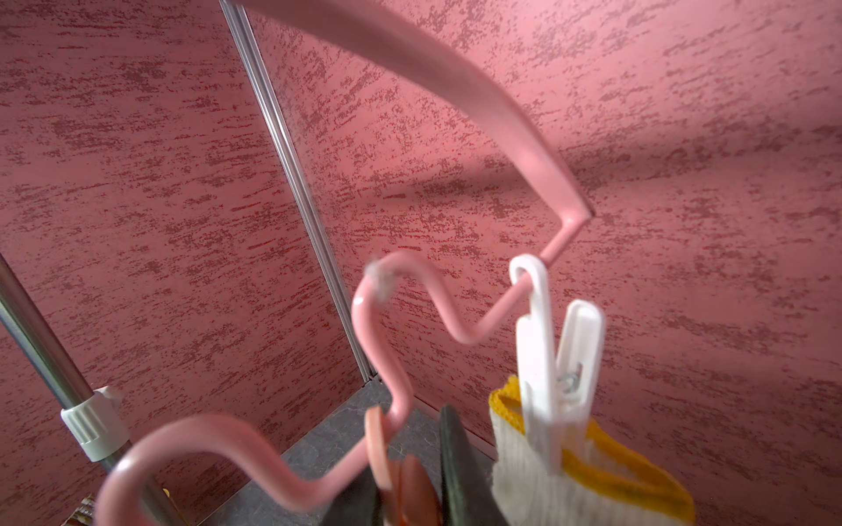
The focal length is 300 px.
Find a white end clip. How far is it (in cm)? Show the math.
Pixel: (557, 378)
Endpoints: (517, 365), (601, 358)
Span in the image = sqrt((601 - 517)^2 + (365 - 358)^2) = 84 px
Real span: about 2.6 cm
Depth = focal length * real span / span in the image = 300 * 2.6 / 84 = 9.3 cm
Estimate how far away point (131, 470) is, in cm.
6.5
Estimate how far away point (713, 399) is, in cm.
27.0
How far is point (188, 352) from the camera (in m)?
0.63
